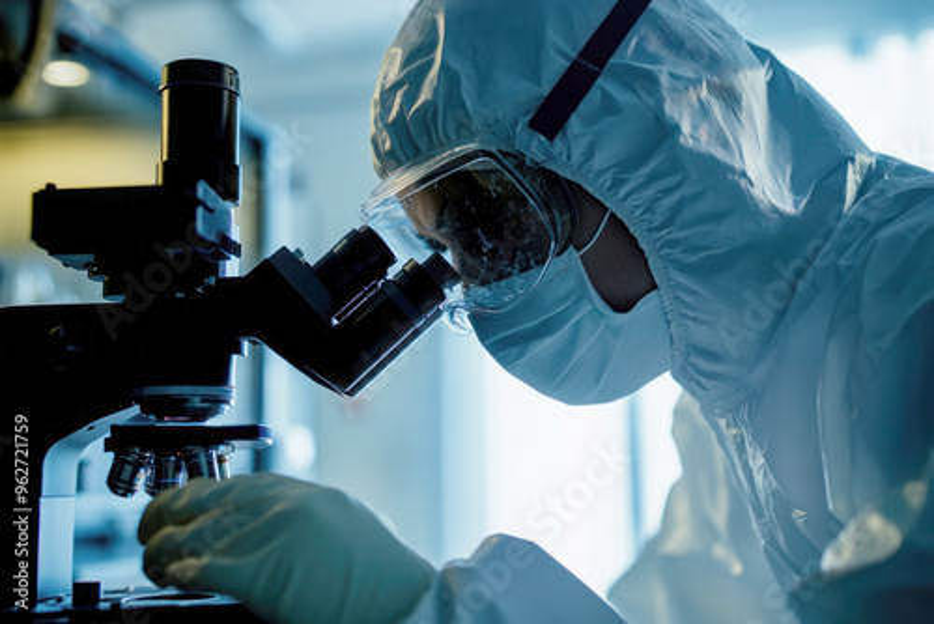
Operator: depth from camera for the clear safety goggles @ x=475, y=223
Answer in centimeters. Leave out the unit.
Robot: 70.2
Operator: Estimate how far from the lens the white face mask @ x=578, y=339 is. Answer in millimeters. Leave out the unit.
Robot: 764
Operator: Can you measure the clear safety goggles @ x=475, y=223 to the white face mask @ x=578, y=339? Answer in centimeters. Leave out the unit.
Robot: 11.2
